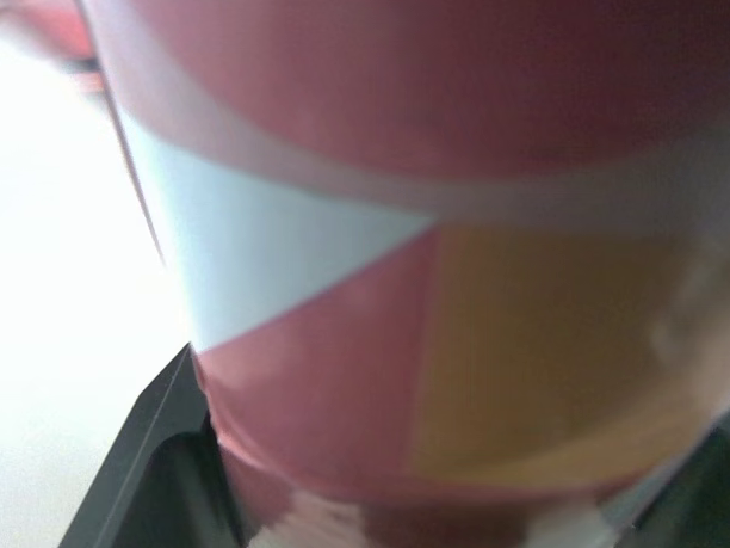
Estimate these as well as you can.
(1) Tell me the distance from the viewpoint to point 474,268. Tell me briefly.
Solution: Point 474,268 sits about 2.1 inches away.
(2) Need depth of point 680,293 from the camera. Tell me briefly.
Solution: Around 2.3 inches.
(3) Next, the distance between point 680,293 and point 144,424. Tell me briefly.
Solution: It's about 2.9 inches.
